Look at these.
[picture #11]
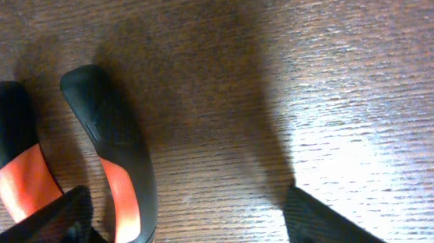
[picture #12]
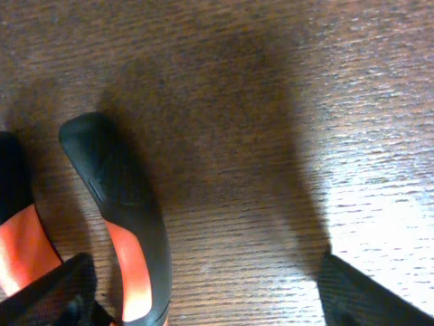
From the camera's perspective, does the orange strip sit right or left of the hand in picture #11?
left
